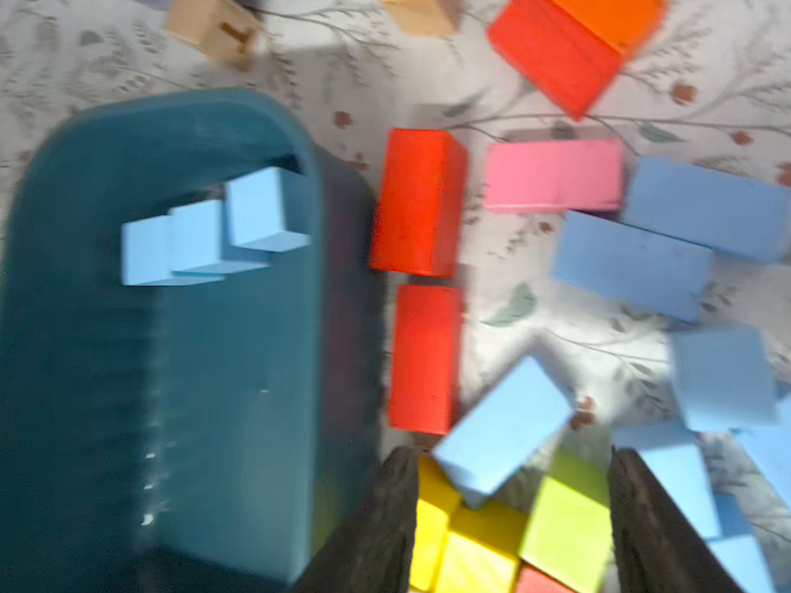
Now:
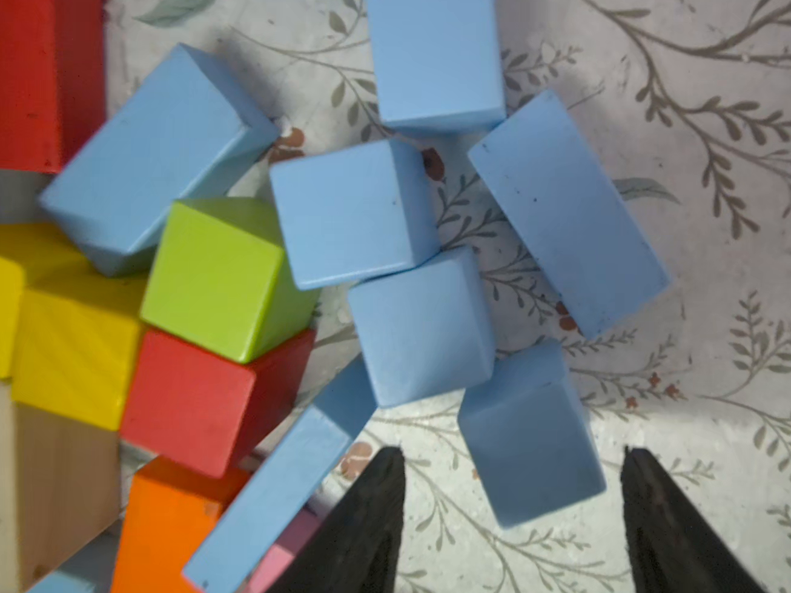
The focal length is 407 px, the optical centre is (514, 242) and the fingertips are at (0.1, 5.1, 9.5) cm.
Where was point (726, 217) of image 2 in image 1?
out of view
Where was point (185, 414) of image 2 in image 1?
out of view
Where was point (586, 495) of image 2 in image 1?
out of view
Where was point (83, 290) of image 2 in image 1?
[472, 527]
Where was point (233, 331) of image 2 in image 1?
[584, 573]
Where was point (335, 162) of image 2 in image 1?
[660, 458]
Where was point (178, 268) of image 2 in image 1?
[547, 523]
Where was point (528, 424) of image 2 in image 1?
out of view
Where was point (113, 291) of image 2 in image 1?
[482, 524]
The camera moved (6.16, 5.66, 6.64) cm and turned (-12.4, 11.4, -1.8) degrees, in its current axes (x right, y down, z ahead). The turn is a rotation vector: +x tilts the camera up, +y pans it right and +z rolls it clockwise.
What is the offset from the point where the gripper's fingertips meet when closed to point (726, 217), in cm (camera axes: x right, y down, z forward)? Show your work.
Match in image 1: out of view, so can't triangulate
Depth ≈ 12.4 cm
Right of the camera = (x - centre x) · depth / focal length = (726 - 514) · 12.4 / 407 = 6.5 cm
Down from the camera = (y - centre y) · depth / focal length = (217 - 242) · 12.4 / 407 = -0.8 cm
From the fingertips = (right, down, depth) - fingertips = (6.5, -0.8, 12.4) - (0.1, 5.1, 9.5) = (6.4, -5.9, 2.9) cm
Between the fingers? no
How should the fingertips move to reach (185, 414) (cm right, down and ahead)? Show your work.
Match in image 1: out of view, so can't triangulate
Depth ≈ 10.5 cm
Right of the camera ≈ -8.5 cm
Down from the camera ≈ 4.2 cm
From the fingertips = (right, down, depth) - fingertips = (-8.5, 4.2, 10.5) - (0.1, 5.1, 9.5) = (-8.6, -0.9, 1.0) cm
Between the fingers? no
